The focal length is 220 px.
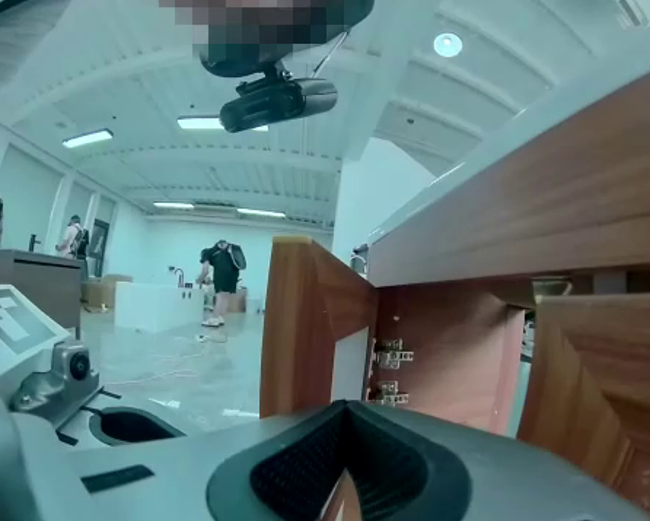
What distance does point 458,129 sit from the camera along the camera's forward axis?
6.266 metres

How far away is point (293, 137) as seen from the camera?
3323mm

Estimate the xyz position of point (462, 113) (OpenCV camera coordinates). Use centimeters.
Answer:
(412.9, -475.2, 558.9)

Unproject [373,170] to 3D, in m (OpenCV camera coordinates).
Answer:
(0.939, -1.810, 4.216)

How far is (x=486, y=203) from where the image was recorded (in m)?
0.131

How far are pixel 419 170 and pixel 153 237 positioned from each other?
738.2cm

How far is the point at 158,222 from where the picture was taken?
5943 mm

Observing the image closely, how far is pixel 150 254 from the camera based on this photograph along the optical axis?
18.885ft

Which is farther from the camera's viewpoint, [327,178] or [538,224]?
[327,178]

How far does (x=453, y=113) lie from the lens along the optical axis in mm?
5711

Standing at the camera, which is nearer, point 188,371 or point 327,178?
point 188,371

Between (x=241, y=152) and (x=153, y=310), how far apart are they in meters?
2.870

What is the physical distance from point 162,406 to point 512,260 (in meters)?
1.649

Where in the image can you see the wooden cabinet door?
(305, 332)

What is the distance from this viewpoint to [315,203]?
557.2cm

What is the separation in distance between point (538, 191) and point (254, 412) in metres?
1.543

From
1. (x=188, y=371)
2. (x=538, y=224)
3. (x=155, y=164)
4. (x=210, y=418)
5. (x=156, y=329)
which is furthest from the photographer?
(x=155, y=164)

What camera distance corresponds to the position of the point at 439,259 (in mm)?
183
